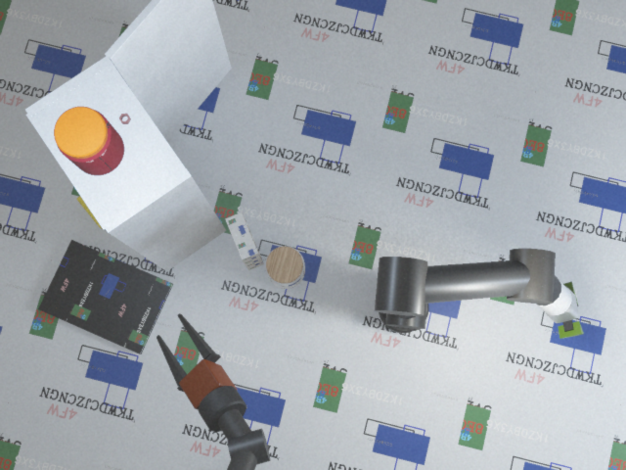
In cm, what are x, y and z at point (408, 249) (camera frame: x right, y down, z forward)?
(21.5, 3.2, 191.6)

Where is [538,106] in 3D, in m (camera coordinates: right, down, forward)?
(0.521, -0.297, 1.967)

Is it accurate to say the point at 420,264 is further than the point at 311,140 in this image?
No

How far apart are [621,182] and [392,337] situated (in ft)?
2.07

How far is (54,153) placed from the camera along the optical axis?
139.1cm

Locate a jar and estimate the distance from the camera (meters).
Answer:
(89, 140), 1.273 meters

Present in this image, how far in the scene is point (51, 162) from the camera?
1.95 m

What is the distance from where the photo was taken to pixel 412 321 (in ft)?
5.75

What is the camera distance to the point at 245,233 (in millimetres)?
1736

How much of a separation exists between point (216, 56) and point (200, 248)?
1.392ft

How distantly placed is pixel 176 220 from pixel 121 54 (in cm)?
31.7

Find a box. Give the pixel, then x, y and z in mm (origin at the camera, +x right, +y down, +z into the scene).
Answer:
[244,241], at (-140, 13, 1734)

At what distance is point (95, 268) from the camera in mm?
1896

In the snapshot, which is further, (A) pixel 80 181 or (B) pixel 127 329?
(B) pixel 127 329

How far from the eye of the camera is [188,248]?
183.8 centimetres

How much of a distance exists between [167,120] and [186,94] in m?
0.07

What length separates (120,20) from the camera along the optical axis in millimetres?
2004

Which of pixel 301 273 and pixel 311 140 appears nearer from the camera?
pixel 301 273

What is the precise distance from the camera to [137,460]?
1.85 m
